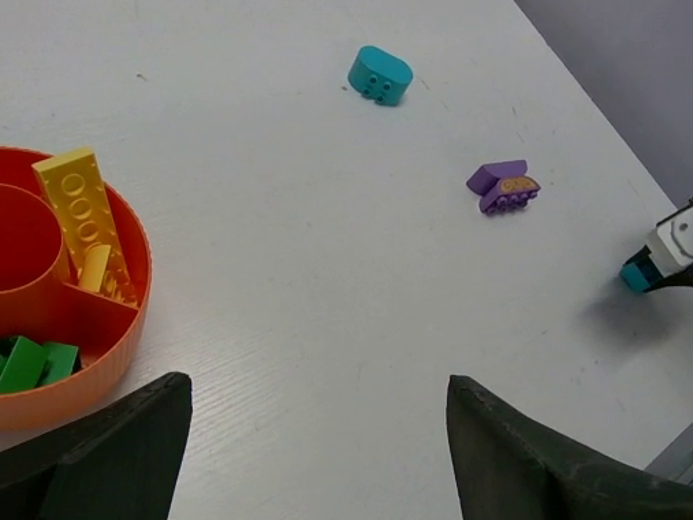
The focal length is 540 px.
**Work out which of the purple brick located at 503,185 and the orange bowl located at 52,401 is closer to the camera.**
The orange bowl

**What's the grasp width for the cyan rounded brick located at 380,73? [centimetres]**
6.1 cm

